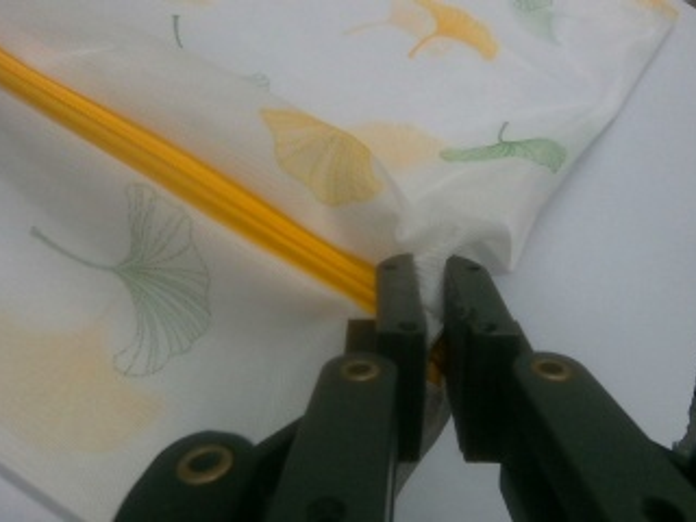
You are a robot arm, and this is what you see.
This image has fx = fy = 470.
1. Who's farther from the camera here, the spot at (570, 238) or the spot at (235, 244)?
spot at (570, 238)
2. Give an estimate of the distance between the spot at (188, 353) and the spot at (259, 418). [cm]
2.6
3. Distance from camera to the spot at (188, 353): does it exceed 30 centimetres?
no
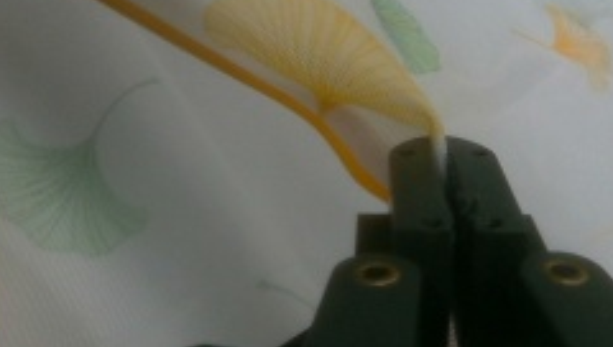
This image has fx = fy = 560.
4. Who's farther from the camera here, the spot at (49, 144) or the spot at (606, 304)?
spot at (49, 144)
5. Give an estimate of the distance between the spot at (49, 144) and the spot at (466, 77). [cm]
15.6
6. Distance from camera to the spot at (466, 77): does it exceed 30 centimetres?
no
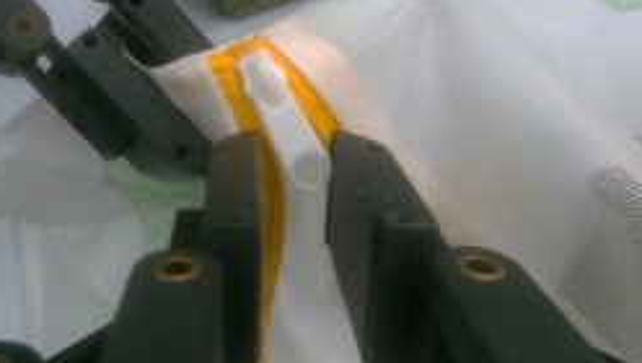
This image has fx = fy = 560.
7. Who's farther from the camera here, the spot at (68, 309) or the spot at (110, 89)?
spot at (68, 309)
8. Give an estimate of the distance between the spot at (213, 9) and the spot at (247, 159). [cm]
15.5
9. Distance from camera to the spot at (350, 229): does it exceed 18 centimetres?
no
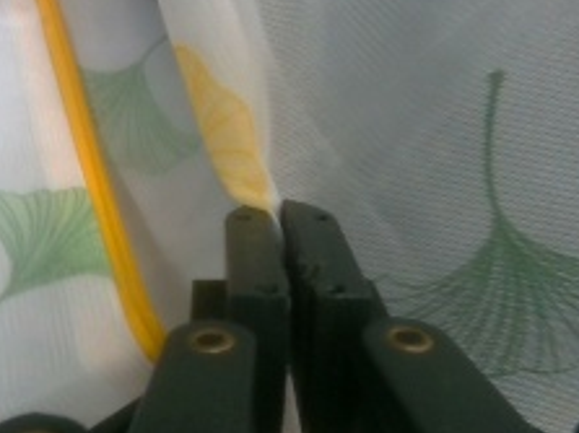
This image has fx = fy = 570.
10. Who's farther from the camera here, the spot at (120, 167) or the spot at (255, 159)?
spot at (120, 167)
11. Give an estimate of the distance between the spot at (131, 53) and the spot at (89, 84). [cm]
1.7
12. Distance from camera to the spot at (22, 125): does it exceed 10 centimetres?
yes
